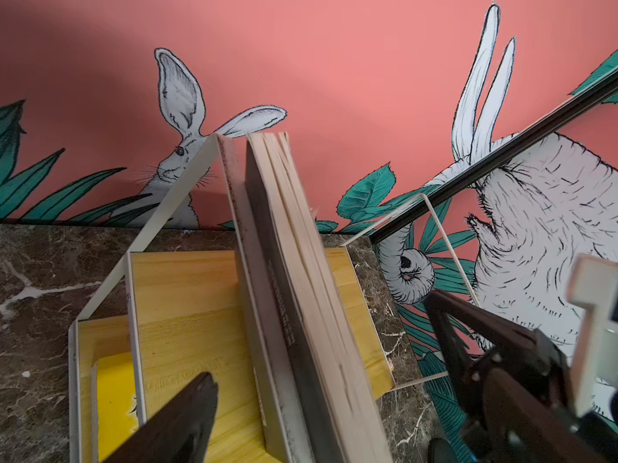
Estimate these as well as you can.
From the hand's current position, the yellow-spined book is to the left.
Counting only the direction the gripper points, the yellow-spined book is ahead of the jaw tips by fifteen centimetres.
